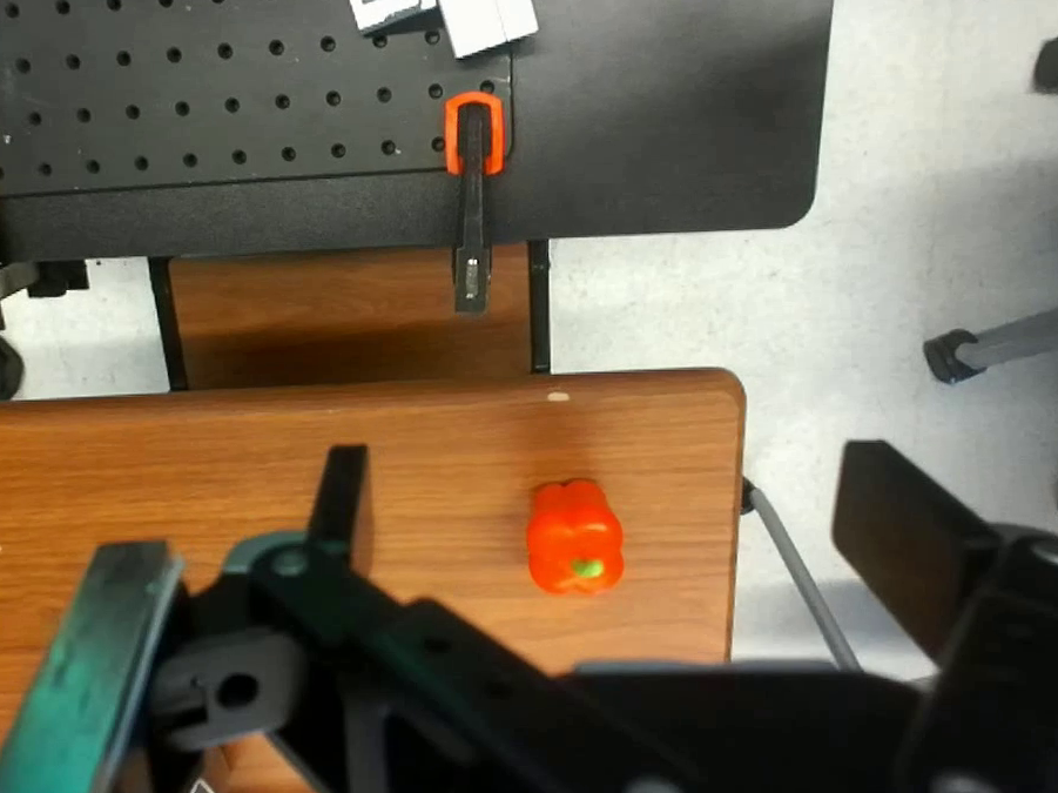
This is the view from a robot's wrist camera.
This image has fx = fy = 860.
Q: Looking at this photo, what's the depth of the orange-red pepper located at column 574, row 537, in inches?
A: ~16.7 in.
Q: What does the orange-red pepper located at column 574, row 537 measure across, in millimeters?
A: ~48 mm.
